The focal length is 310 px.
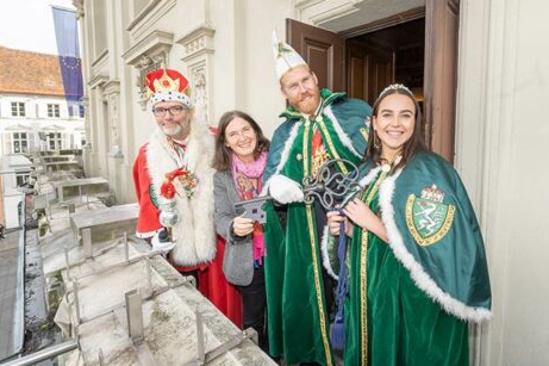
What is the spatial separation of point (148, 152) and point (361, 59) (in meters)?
2.67

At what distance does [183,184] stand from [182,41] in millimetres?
3572

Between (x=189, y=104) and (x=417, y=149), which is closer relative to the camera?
(x=417, y=149)

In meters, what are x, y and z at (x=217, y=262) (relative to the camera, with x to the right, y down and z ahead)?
(-0.47, 0.68, 2.71)

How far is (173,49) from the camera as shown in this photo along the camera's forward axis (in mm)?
6255

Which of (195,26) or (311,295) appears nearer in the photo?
(311,295)

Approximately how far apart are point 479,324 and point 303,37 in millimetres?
2807

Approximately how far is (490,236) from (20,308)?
3974mm

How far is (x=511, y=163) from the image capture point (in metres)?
1.88

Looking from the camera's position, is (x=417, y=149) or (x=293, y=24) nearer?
(x=417, y=149)

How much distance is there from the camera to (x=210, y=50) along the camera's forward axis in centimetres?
468

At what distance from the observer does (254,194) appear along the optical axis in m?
2.40

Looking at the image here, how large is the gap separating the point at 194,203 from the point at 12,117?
101 ft

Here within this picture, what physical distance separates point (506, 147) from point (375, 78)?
7.57ft

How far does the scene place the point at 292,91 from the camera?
2048mm

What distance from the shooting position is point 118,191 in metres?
10.1

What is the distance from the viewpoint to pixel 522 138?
1.80 metres

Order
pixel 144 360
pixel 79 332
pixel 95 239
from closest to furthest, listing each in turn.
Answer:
pixel 144 360 → pixel 79 332 → pixel 95 239

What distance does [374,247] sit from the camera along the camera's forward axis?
1591 mm

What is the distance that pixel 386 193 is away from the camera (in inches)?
59.1

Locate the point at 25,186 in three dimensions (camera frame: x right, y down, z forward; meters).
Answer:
(-5.84, 0.05, 7.81)

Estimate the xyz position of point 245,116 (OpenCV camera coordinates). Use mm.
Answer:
(-203, -504, 2290)

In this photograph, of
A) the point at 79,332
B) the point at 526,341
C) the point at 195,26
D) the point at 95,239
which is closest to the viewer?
the point at 79,332
